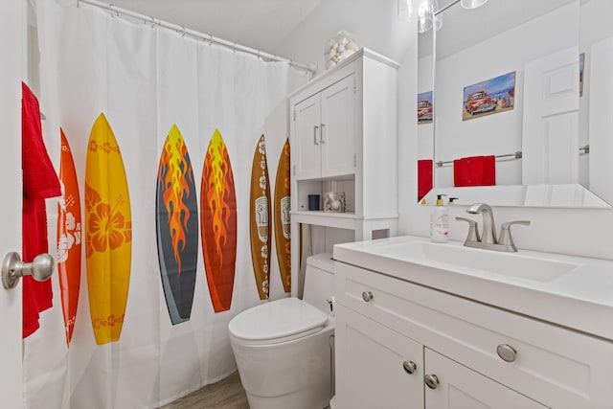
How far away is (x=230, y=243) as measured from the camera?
1801 millimetres

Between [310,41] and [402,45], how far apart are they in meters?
0.94

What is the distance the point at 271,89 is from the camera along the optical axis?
6.37 feet

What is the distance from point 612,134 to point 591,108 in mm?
101

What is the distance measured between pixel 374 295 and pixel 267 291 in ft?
3.77

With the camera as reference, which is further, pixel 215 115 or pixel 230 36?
pixel 230 36

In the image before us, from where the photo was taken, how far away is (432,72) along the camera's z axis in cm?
134

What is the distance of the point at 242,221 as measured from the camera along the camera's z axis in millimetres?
1849

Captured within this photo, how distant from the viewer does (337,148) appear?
154 centimetres

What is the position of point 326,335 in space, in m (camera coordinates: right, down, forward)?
(0.10, 0.66, 1.42)

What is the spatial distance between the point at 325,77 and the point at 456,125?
0.75 meters

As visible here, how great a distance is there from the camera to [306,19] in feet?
7.18

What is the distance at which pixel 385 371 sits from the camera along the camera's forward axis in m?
0.93

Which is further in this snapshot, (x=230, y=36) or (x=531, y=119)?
(x=230, y=36)

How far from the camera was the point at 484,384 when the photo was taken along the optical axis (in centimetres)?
67

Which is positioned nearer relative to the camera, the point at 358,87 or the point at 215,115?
the point at 358,87

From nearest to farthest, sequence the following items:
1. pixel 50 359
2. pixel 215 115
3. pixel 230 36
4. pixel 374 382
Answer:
pixel 374 382, pixel 50 359, pixel 215 115, pixel 230 36

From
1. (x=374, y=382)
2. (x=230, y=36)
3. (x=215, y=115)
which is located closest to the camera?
(x=374, y=382)

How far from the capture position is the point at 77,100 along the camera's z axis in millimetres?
1366

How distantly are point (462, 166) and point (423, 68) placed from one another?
52 centimetres

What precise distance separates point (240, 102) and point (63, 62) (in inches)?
34.5

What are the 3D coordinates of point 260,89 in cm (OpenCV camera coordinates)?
(-31, -77, 190)

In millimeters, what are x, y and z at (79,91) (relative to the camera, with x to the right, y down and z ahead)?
(-1094, -544, 1368)
